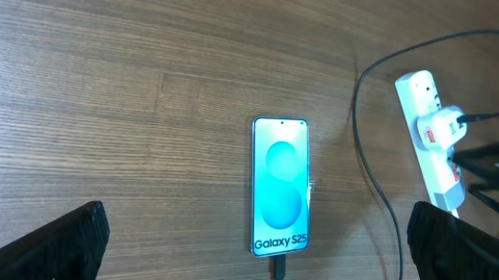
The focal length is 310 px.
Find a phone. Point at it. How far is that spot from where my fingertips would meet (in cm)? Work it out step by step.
Where the fingertips would meet: pixel (258, 218), depth ≈ 9.5 cm
Phone: pixel (281, 165), depth ≈ 34.7 cm
Forward = object depth − fingertip depth = 34.7 − 9.5 = 25.2 cm
Right of the fingertips ≈ 2.3 cm
Down from the fingertips ≈ 3.0 cm
Total distance = √(forward² + right² + down²) = √(25.2² + 2.3² + 3.0²) = 25.5 cm
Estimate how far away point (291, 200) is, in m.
0.347
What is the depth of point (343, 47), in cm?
41.7
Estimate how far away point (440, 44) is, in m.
0.516
